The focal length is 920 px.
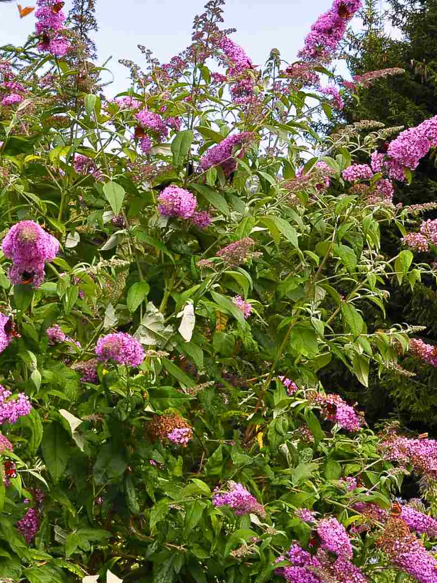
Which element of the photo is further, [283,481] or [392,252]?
[392,252]

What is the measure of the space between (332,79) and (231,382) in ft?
4.19

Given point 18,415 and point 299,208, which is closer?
point 18,415

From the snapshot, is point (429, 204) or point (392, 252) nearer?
point (429, 204)

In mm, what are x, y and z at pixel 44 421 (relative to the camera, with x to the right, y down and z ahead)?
(-510, 381, 2664)

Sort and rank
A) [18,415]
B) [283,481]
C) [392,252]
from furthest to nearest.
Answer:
[392,252] > [283,481] > [18,415]

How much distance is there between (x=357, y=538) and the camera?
3223 millimetres

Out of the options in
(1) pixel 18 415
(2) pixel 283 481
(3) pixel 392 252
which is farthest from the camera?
(3) pixel 392 252

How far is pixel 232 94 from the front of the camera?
3.48 m

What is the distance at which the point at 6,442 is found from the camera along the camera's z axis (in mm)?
2279

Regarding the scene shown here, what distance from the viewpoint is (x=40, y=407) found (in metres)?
2.69

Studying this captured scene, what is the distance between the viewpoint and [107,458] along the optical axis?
270 cm

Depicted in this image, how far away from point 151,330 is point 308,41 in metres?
1.43

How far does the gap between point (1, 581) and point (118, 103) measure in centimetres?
180

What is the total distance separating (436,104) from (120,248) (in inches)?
450

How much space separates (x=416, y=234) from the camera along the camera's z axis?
3209 mm

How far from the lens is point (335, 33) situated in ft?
11.6

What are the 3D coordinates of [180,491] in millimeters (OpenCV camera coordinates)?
(-115, 609, 2770)

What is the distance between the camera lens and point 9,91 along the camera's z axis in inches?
149

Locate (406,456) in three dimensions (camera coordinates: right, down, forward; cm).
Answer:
(66, 58, 319)

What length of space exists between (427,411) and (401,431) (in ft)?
1.98

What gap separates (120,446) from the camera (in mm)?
2739

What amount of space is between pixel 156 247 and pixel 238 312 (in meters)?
0.46
